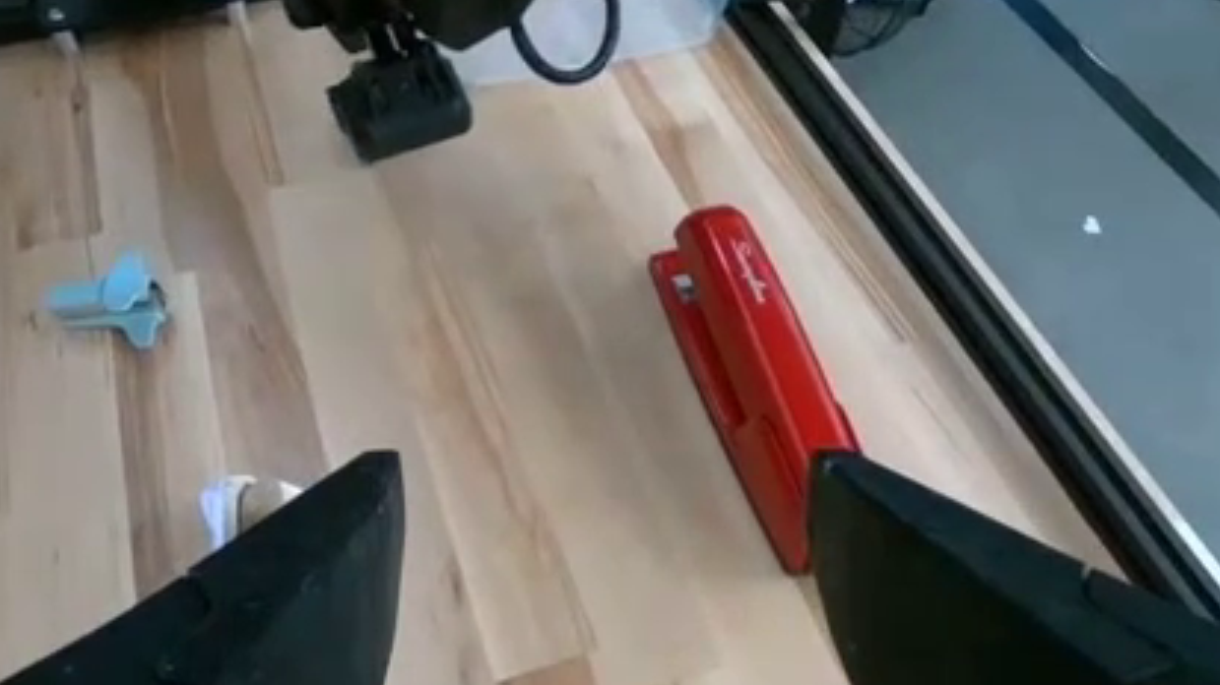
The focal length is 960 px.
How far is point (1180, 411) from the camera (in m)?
1.494
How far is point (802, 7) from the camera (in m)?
0.629
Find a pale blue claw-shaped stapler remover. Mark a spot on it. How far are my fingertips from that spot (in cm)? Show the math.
Where the fingertips would meet: pixel (620, 486), depth ~ 10.9 cm
Pale blue claw-shaped stapler remover: pixel (119, 302), depth ~ 45.3 cm
Ahead = object depth - fingertip depth = 45.3 - 10.9 = 34.4 cm
Right of the fingertips ~ -20.5 cm
Down from the fingertips ~ -2.9 cm
Straight-line distance = sqrt(ahead**2 + right**2 + down**2) = sqrt(34.4**2 + (-20.5)**2 + (-2.9)**2) = 40.1 cm
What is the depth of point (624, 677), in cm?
38.3
